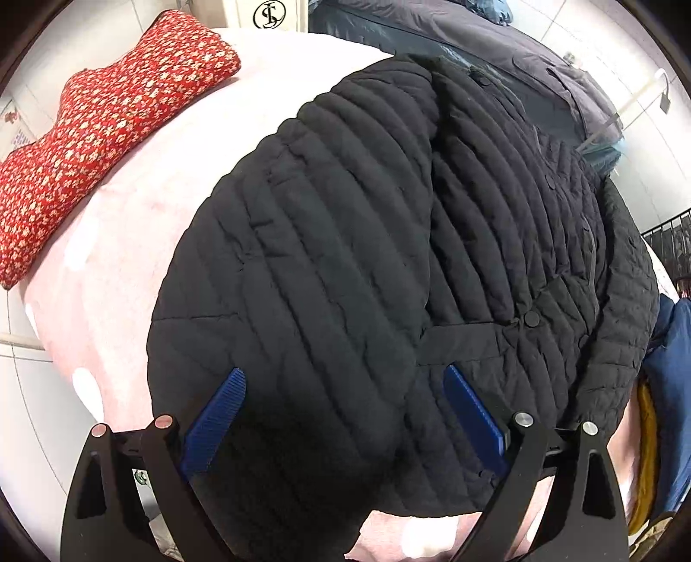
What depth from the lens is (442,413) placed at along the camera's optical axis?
157mm

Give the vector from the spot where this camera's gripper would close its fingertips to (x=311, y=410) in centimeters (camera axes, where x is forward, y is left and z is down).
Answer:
(0.5, 1.9, 3.3)

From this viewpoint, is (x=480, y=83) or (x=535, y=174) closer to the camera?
(x=535, y=174)

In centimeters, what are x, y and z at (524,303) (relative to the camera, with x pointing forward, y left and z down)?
(18.4, -14.9, 1.2)

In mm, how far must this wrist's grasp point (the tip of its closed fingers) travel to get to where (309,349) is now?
22

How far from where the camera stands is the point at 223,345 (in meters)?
0.15

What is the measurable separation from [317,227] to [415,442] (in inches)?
6.03

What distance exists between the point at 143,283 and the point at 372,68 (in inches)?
12.39

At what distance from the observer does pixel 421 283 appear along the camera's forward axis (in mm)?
157

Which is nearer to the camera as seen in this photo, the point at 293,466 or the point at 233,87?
the point at 293,466

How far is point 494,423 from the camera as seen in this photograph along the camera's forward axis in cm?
6.5

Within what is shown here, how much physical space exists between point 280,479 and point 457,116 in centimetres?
30.0

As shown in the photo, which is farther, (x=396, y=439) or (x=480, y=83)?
(x=480, y=83)

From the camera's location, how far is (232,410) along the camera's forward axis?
3.70 inches

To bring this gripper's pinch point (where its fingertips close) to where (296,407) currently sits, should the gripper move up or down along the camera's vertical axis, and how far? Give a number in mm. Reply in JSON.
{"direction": "down", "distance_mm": 31}

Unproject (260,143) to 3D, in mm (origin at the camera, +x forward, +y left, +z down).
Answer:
(203, 76, -131)

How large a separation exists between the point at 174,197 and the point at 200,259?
0.411 feet

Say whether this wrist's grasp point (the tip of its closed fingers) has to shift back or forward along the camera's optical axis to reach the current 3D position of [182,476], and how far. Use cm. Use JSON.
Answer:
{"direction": "back", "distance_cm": 8.6}

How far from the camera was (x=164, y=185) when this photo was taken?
0.23 meters

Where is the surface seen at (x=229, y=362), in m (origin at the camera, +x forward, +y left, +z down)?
(0.143, 0.069, 0.043)

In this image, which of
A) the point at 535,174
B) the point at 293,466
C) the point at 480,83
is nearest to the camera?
the point at 293,466

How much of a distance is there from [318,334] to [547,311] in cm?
19.9

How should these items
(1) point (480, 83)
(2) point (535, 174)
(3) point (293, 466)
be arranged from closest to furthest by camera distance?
(3) point (293, 466) → (2) point (535, 174) → (1) point (480, 83)

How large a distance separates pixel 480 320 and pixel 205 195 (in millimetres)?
276

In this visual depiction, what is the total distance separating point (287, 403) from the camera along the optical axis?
0.447ft

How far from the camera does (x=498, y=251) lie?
171 millimetres

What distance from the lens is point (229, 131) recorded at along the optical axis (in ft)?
0.82
